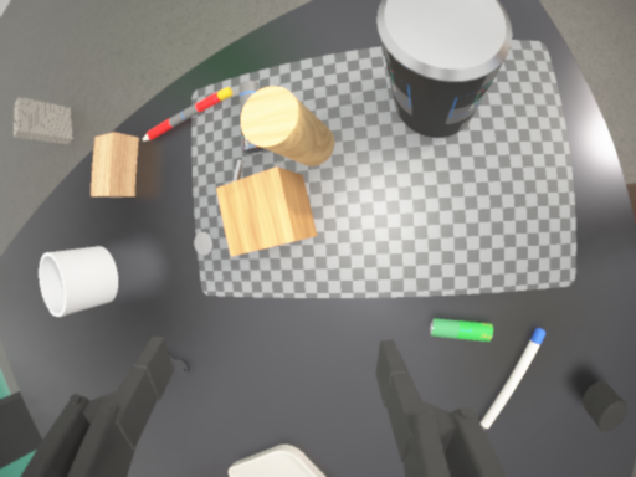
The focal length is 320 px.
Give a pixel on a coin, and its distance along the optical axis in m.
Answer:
(204, 244), 0.300 m

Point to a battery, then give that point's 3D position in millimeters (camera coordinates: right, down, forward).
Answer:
[461,329], at (111, 71, 226)

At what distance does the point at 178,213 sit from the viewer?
31.0 centimetres

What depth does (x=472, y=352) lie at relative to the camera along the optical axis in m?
0.24

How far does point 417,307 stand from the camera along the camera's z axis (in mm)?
248

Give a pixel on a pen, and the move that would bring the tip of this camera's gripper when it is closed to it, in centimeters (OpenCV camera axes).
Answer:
(513,378), offset (18.6, 6.6, 8.9)

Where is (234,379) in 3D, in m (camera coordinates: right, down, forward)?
(-0.088, 0.148, 0.307)

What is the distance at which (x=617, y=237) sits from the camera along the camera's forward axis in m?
0.19

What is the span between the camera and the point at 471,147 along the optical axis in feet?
0.74

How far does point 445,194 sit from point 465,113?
2.99 inches

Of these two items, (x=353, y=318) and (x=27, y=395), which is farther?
(x=27, y=395)

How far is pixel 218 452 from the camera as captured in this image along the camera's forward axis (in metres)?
0.33

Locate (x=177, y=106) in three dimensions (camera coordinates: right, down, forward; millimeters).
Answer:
(-152, -142, 303)

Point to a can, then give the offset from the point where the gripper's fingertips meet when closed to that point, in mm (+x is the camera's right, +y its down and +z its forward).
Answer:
[442,59], offset (75, -131, -12)

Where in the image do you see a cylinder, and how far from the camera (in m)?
[286,127], 0.177 m

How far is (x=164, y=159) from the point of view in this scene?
0.31 meters

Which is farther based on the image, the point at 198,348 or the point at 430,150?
the point at 198,348

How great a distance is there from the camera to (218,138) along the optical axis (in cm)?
29.0

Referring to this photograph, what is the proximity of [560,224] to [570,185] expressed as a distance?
1.31 inches

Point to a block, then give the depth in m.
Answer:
[266,210], 0.222 m

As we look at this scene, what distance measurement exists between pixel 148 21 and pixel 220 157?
4.926ft

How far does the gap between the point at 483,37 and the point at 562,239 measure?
0.18 metres
